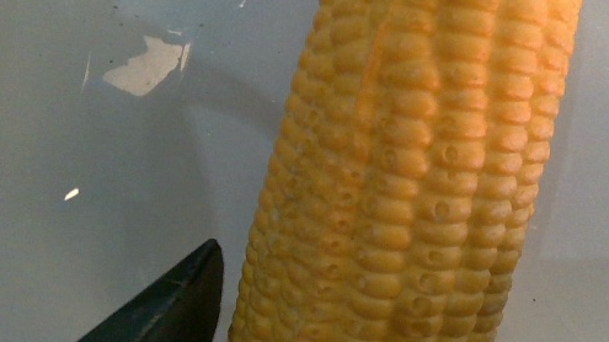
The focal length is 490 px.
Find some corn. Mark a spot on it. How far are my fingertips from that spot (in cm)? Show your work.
Where the fingertips would meet: pixel (417, 261), depth ≈ 10.0 cm
Corn: pixel (396, 201), depth ≈ 6.9 cm
Forward = object depth - fingertip depth = 6.9 - 10.0 = -3.1 cm
Right of the fingertips ≈ -0.5 cm
Down from the fingertips ≈ -1.5 cm
Distance = √(forward² + right² + down²) = √((-3.1)² + (-0.5)² + (-1.5)²) = 3.5 cm
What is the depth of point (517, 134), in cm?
7.1
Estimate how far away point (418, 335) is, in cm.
7.3
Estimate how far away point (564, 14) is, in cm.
7.2
